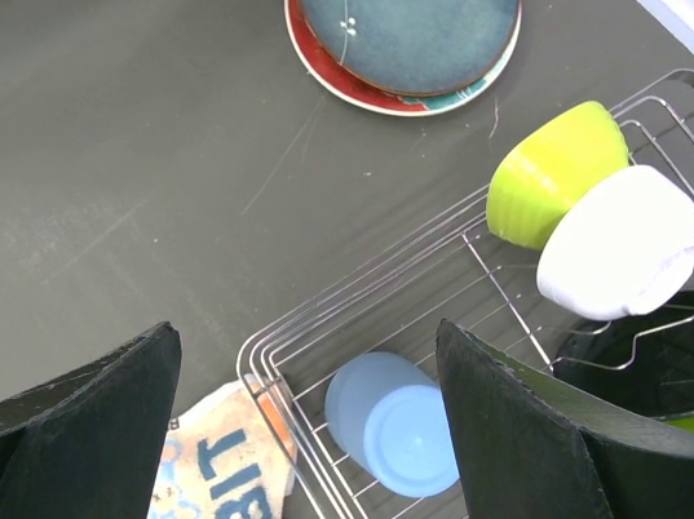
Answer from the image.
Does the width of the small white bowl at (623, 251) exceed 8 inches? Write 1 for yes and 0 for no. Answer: 0
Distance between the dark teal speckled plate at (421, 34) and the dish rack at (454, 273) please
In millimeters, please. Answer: 216 millimeters.
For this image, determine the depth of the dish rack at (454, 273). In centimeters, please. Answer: 44.9 centimeters.
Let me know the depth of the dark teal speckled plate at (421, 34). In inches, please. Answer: 17.7 inches.
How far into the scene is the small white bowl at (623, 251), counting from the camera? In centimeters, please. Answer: 30.4 centimeters.
